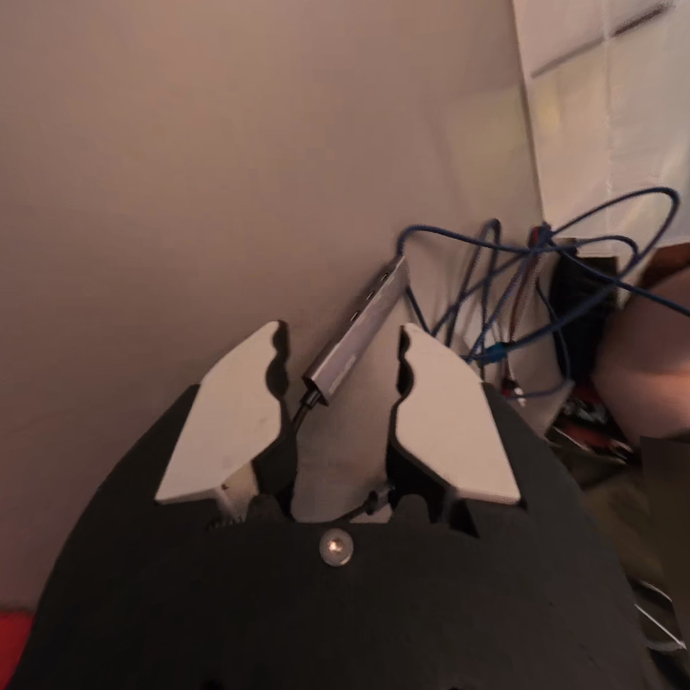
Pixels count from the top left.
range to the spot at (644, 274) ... 32.3 centimeters.
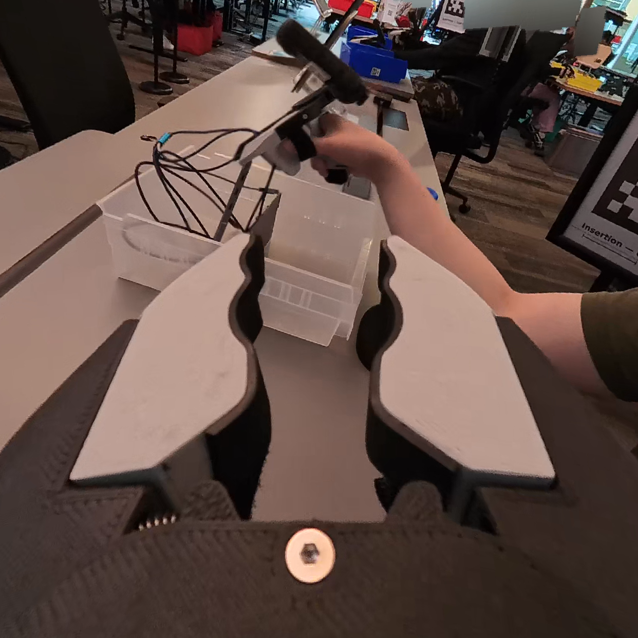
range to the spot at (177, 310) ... 9.5 centimeters.
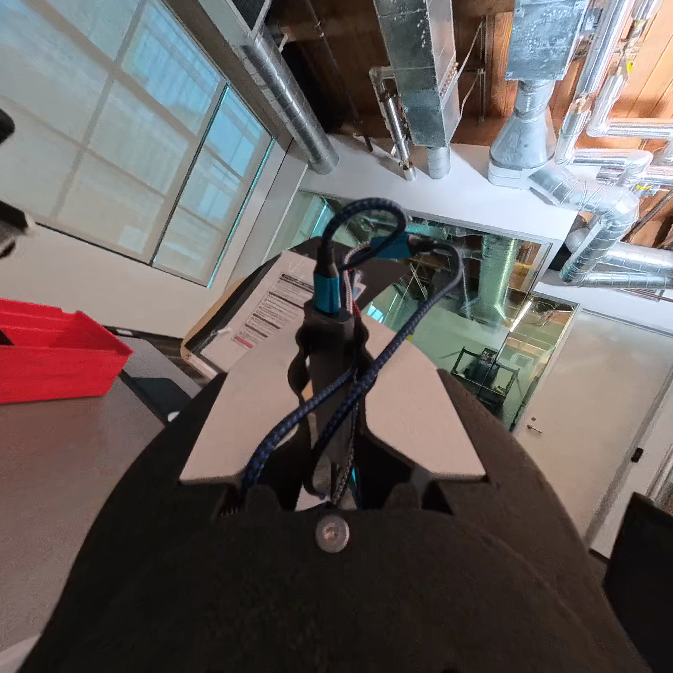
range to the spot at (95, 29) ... 205.9 centimeters.
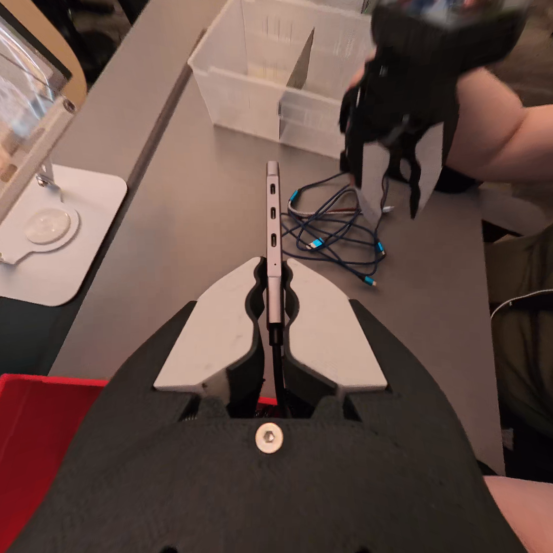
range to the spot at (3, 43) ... 22.1 centimeters.
